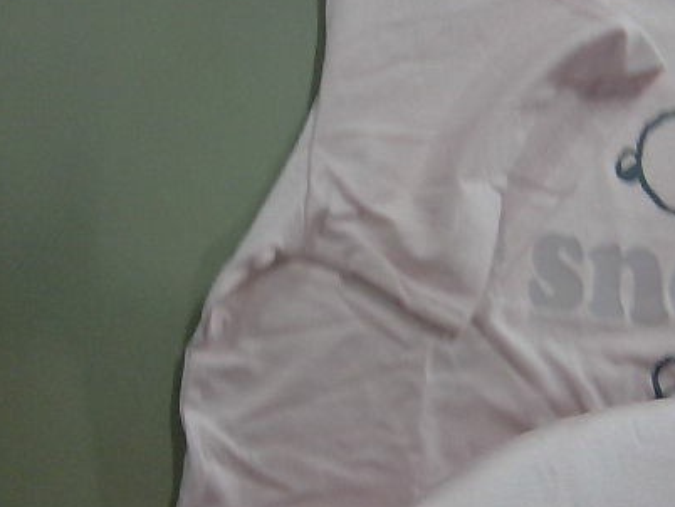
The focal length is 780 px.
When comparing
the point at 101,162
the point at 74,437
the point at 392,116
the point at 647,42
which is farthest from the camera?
the point at 647,42

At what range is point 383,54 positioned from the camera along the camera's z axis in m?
0.36

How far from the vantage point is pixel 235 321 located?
0.33 m

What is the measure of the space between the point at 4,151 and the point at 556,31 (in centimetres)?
26.0

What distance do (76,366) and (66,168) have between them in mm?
84

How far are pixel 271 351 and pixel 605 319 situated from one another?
15.0 centimetres

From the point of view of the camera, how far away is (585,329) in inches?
13.81

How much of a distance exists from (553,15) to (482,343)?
164 mm

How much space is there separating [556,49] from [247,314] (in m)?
0.20

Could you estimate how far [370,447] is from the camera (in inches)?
12.97

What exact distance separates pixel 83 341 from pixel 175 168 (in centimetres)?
8.2

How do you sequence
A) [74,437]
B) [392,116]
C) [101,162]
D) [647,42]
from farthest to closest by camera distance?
[647,42]
[392,116]
[101,162]
[74,437]

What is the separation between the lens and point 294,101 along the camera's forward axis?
350 millimetres

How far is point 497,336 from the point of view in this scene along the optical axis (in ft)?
1.13

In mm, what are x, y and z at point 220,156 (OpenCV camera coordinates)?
(-51, -42, 341)

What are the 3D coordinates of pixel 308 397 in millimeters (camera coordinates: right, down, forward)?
(-12, 60, 329)

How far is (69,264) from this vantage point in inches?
12.77

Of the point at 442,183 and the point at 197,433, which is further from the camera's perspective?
the point at 442,183

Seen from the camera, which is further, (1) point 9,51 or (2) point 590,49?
(2) point 590,49

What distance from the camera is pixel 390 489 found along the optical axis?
32.7 centimetres

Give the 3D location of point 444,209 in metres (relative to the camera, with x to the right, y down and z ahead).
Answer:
(0.048, -0.020, 0.353)

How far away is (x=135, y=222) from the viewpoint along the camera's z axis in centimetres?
33.1

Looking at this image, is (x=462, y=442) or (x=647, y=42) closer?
(x=462, y=442)
